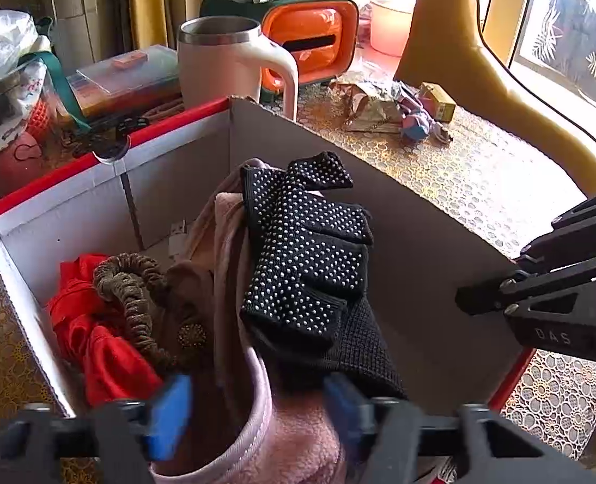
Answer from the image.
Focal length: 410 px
Measured from the camera, the pink fleece cloth at x=294, y=444 is 145 mm away.
Out of the yellow chair at x=452, y=30 and the cream mug at x=223, y=63, closest to the camera is the cream mug.
The vector from the brown scrunchie at x=131, y=286 to the yellow chair at x=452, y=30 has a length of 942 mm.
Of the brown scrunchie at x=131, y=286 and the red cloth at x=103, y=351, the lower depth value goes to the red cloth.
